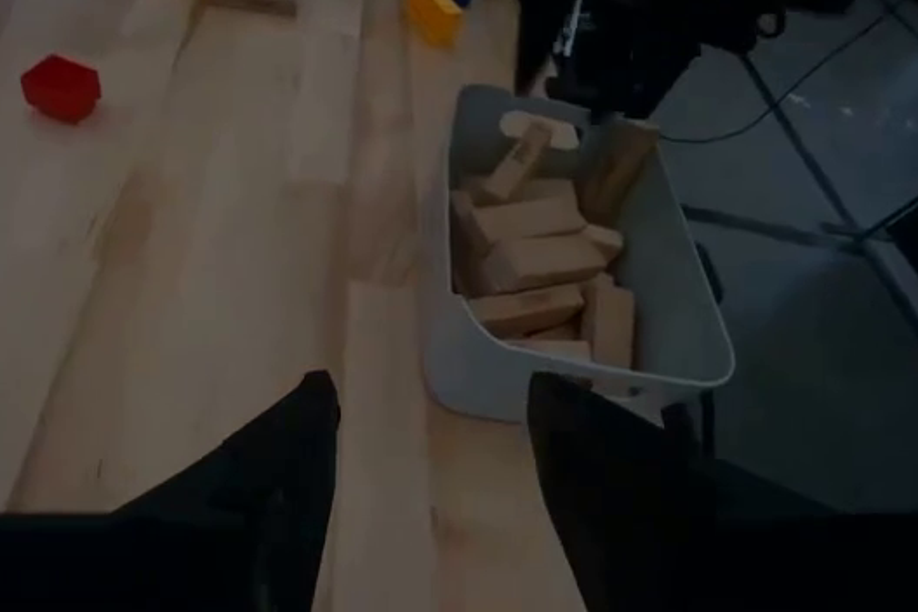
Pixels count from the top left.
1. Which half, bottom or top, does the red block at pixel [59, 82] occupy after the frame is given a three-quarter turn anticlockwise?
Top.
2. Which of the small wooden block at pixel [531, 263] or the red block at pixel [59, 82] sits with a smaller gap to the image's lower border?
The small wooden block.
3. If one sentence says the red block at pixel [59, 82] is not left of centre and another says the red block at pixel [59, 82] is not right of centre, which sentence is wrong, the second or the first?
The first.
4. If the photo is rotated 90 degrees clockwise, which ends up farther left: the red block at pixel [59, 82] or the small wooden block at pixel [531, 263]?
The small wooden block.
